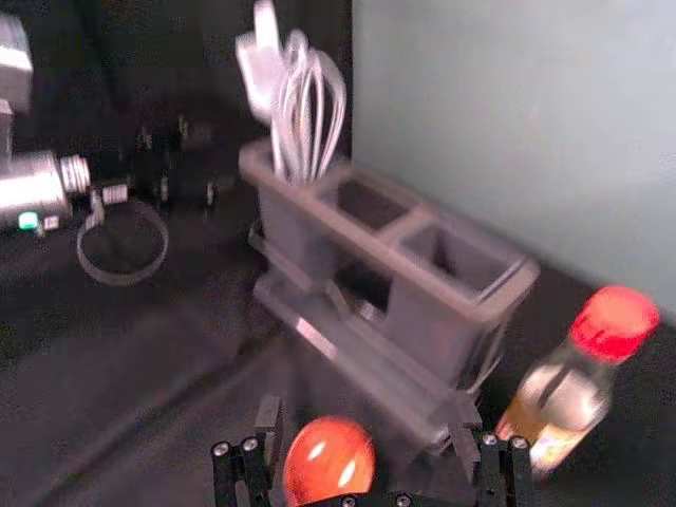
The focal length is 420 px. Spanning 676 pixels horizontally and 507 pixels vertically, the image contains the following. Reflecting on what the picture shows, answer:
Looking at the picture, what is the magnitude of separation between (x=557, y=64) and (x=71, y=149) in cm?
81.2

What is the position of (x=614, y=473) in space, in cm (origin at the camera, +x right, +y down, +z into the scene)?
(21.1, 16.7, 31.4)

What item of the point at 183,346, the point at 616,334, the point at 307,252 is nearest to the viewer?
the point at 616,334

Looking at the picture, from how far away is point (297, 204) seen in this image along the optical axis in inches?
11.95

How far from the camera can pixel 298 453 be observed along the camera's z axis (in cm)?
28.9

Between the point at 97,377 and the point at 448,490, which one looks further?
the point at 97,377

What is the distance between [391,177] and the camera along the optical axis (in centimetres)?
103.0

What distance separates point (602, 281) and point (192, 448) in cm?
77.3

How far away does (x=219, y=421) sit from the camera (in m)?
0.332

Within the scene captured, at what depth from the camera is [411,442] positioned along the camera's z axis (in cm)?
32.6

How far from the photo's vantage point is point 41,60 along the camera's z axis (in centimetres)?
64.5

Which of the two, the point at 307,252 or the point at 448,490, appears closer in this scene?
the point at 448,490

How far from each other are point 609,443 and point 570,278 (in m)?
0.191

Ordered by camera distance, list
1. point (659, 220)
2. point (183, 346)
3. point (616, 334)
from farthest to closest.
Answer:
point (659, 220) > point (183, 346) > point (616, 334)

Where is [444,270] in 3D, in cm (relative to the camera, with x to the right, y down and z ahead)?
(7.6, 1.2, 29.5)

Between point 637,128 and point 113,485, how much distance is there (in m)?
0.777

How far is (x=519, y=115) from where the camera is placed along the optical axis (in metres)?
0.732

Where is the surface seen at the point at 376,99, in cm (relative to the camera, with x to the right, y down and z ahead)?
(8.8, -34.8, 93.4)

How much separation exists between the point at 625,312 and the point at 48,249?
54.6cm

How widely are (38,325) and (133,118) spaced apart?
0.489 m

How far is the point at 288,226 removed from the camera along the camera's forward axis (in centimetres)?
34.6

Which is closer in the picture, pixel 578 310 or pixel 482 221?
pixel 578 310

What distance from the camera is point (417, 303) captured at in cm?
26.5
